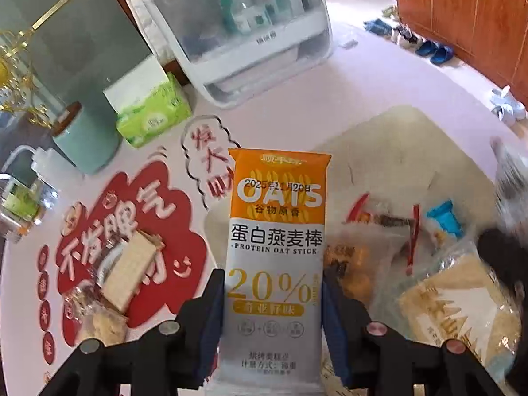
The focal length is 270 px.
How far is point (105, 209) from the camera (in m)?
0.427
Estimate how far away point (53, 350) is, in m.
0.323
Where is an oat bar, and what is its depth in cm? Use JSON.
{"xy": [275, 264], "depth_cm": 10.8}
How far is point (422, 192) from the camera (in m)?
0.277
